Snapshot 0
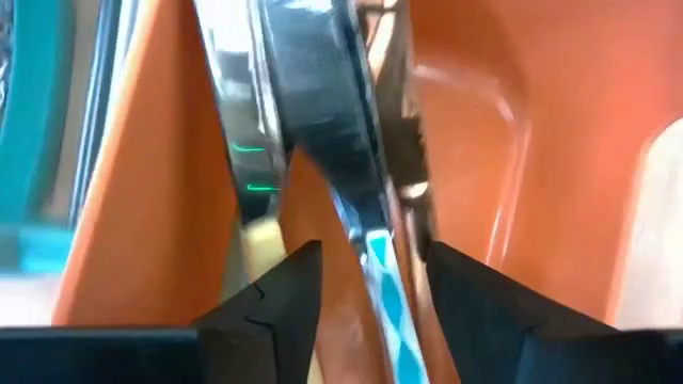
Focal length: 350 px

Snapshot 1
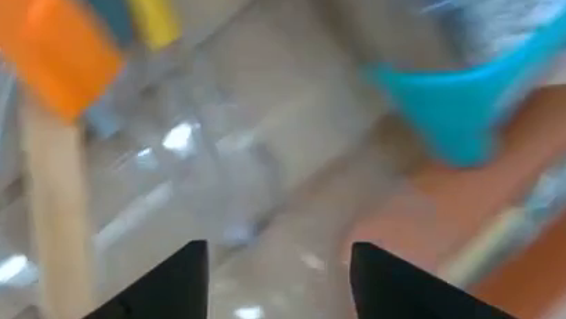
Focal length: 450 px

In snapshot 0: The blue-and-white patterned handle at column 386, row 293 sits 0.10 meters from the camera.
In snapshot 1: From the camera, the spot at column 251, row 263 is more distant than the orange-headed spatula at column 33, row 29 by 0.12 meters.
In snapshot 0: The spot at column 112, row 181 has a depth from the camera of 0.07 meters.
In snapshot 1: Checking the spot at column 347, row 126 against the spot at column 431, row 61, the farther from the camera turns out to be the spot at column 347, row 126.
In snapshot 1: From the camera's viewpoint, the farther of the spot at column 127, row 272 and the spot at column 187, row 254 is the spot at column 127, row 272.
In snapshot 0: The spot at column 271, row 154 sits 0.09 meters from the camera.
